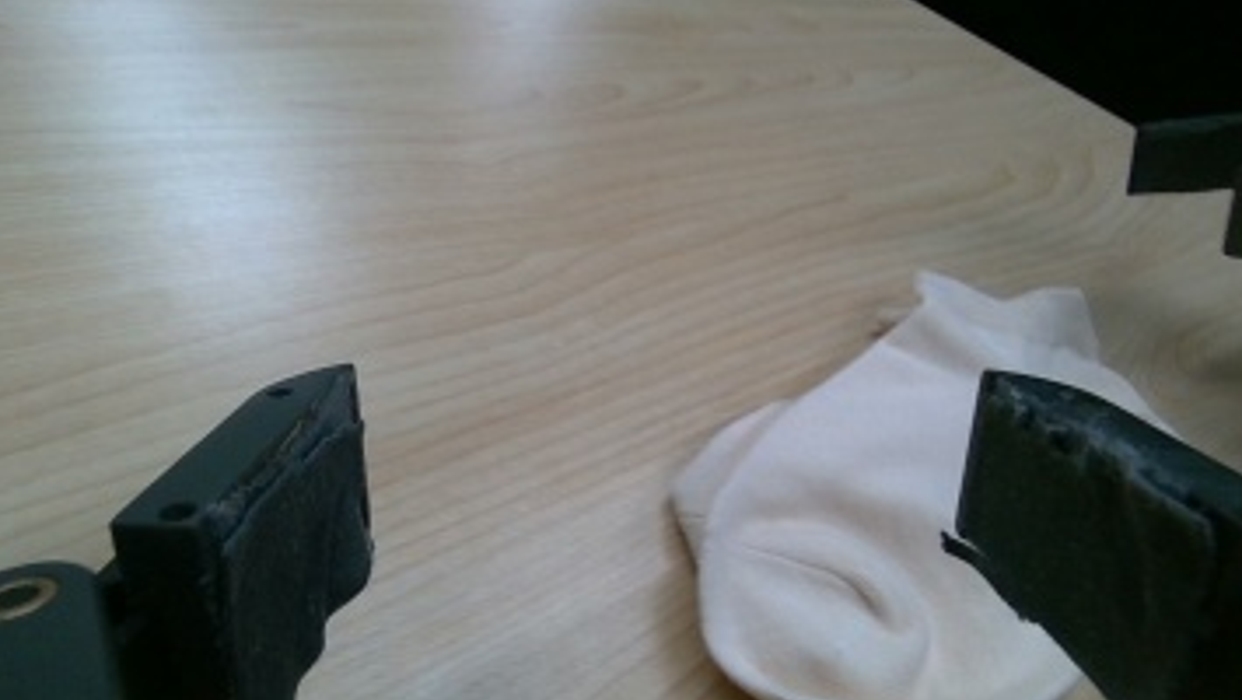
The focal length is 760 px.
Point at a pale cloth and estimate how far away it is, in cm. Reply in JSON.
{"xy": [869, 635], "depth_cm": 15.2}
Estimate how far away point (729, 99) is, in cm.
34.7
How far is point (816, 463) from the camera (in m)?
0.169
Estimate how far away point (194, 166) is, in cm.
21.3
